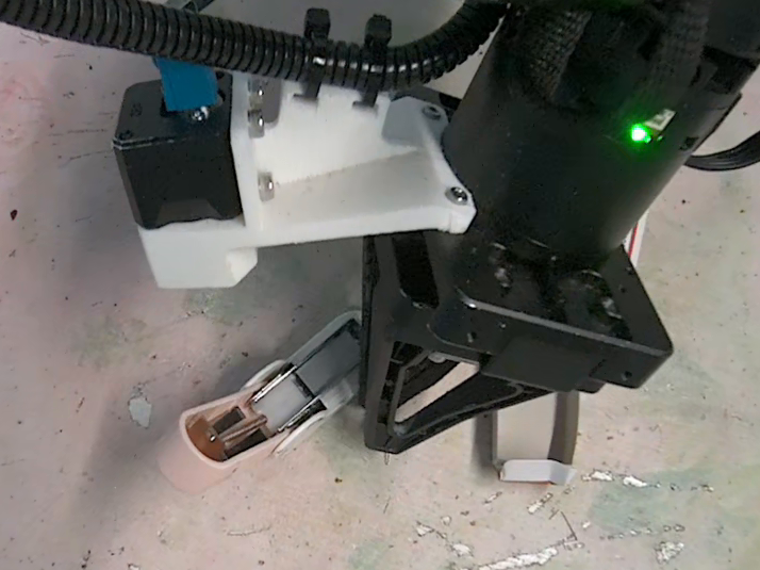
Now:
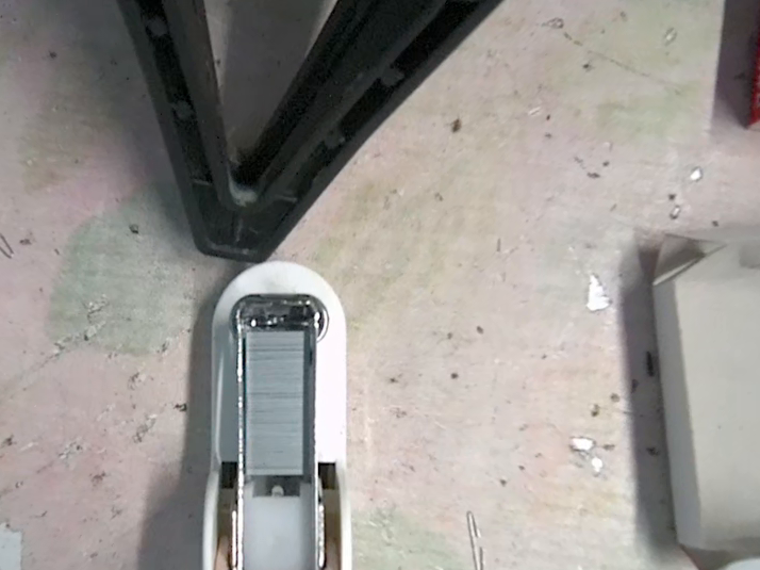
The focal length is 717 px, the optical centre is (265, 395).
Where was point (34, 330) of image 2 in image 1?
[177, 304]
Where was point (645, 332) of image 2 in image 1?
hidden
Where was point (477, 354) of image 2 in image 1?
hidden
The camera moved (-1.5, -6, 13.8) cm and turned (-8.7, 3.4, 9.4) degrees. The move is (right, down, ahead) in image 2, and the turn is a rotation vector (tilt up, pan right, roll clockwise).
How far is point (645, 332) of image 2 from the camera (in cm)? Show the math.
In image 1: hidden, so can't triangulate
Depth by eye: about 15.3 cm
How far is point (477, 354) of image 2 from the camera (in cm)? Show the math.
In image 1: hidden, so can't triangulate
Depth by eye: about 15.4 cm
